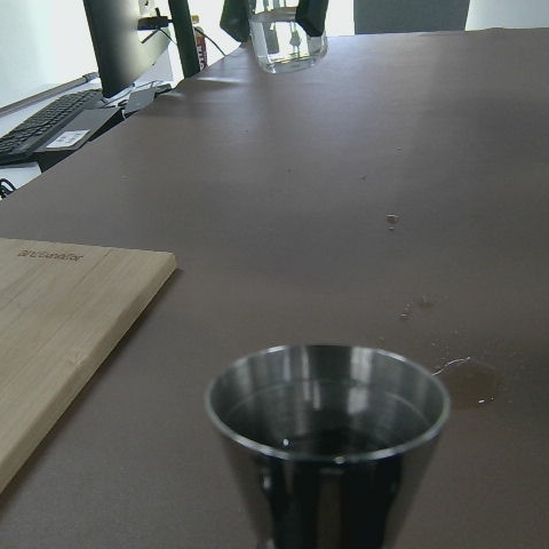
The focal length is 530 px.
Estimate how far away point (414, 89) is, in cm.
87.6
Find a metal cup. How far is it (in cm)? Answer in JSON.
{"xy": [329, 428], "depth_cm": 12.6}
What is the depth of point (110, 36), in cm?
91.6
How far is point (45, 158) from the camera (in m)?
0.919
